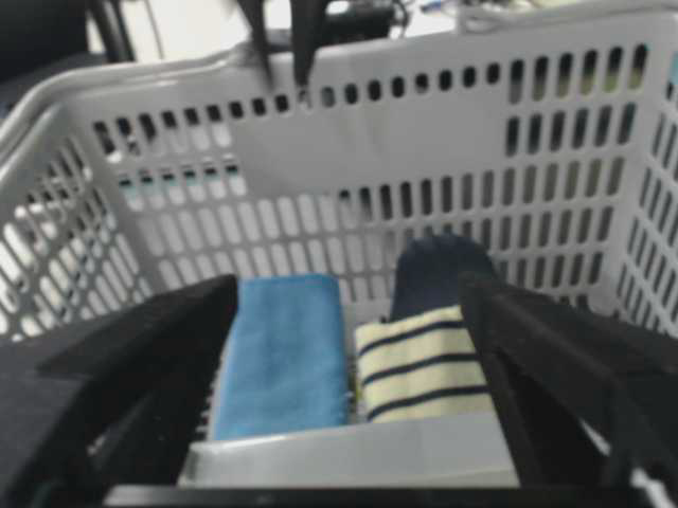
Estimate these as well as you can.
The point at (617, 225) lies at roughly 513 millimeters from the camera.
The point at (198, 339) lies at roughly 131 millimeters from the camera.
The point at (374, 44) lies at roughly 441 millimeters from the camera.
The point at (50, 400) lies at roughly 82 millimeters from the camera.
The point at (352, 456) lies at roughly 196 millimeters from the camera.
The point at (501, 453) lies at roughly 194 millimeters from the camera.
